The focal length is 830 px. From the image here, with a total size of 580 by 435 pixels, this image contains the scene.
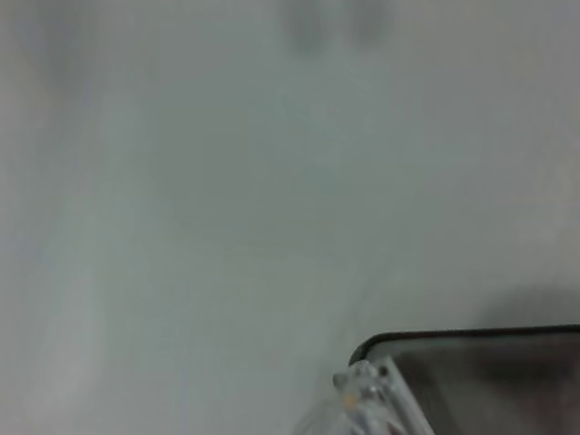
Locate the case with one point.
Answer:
[483,335]

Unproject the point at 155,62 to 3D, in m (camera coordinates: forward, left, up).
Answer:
(0.259, 0.042, 0.048)

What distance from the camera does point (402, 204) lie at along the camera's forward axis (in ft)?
0.84

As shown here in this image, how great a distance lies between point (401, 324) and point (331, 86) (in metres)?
0.08

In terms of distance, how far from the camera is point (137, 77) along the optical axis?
0.843 ft

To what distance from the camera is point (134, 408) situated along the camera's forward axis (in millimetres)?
232

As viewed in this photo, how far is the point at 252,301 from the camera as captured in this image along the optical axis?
0.798 feet

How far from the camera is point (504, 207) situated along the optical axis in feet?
0.85

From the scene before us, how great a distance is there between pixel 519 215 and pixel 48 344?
14.6 centimetres

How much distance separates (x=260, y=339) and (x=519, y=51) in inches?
4.88

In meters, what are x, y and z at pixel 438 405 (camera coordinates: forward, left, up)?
(0.225, -0.040, -0.051)

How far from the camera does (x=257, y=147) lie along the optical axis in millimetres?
255

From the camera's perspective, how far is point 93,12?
0.26 meters

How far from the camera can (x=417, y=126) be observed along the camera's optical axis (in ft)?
0.86

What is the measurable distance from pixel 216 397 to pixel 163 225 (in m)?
0.05
